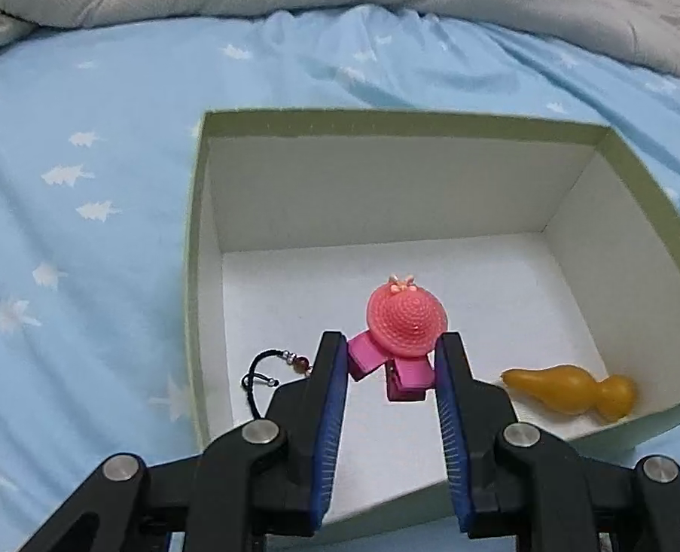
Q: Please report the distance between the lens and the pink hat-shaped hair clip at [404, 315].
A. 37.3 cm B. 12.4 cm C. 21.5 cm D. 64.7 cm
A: B
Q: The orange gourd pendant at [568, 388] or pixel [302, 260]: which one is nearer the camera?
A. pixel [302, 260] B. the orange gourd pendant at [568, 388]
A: B
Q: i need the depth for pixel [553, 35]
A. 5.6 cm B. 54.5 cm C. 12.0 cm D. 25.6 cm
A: B
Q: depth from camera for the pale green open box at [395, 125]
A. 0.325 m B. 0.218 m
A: B
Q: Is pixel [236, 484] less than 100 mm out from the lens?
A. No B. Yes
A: B
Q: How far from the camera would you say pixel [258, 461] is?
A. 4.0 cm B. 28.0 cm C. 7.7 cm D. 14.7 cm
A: C
